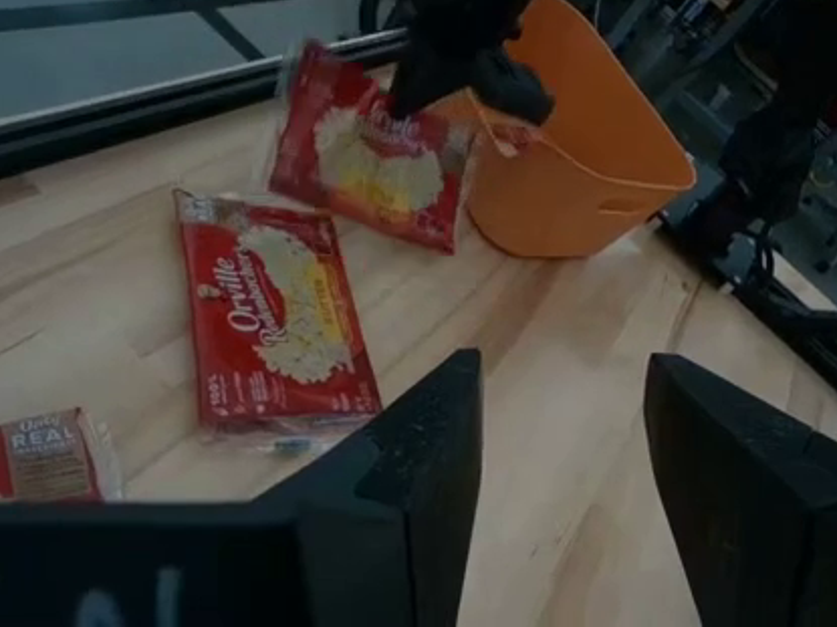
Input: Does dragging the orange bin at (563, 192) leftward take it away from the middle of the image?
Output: No.
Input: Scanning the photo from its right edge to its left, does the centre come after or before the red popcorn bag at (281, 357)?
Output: Before.
